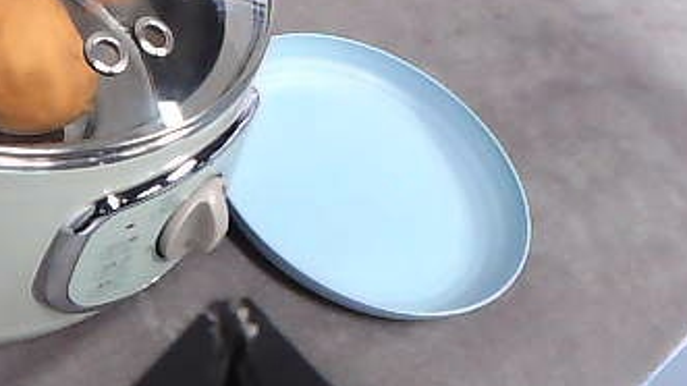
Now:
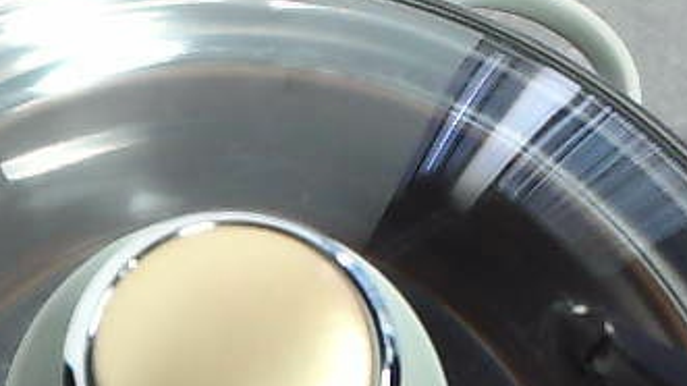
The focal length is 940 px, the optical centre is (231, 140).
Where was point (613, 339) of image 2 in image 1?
on the gripper
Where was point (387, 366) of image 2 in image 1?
out of view
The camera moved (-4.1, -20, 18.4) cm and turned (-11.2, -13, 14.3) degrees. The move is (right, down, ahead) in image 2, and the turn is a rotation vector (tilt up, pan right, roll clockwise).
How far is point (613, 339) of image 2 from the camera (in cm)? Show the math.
In image 1: it moves with the camera, so can't triangulate
Estimated depth: about 11.5 cm
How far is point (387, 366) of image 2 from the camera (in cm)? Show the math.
In image 1: out of view, so can't triangulate
Estimated depth: about 13.1 cm
